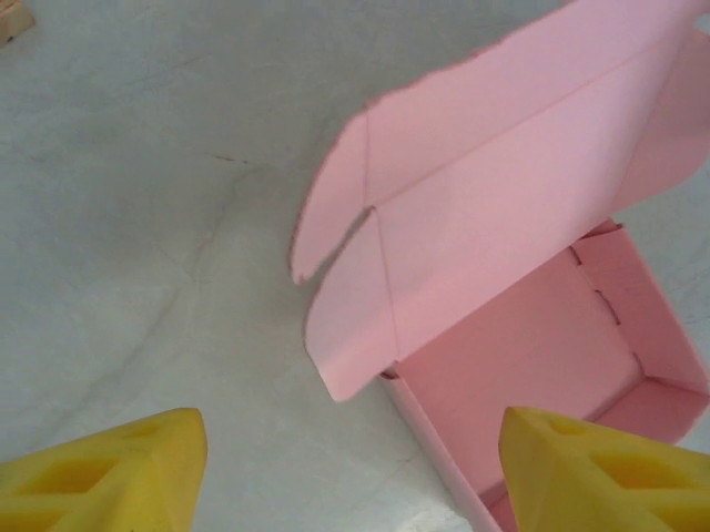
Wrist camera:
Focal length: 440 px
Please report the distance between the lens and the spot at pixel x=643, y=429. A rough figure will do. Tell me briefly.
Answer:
Depth: 10 inches.
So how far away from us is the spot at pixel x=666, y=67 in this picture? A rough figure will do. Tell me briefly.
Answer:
Roughly 6 inches from the viewpoint.
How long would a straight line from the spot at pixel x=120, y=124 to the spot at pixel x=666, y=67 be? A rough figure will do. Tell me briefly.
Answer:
Approximately 10 inches.
